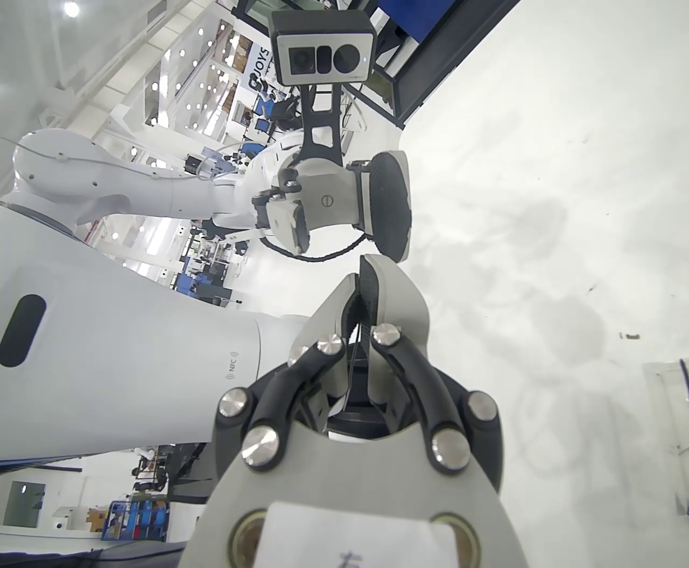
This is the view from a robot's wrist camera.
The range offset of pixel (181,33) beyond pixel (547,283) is 401.5 cm.
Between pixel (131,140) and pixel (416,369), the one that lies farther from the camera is pixel (131,140).
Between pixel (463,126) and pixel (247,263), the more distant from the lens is pixel (247,263).
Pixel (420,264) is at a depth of 36.4 cm.
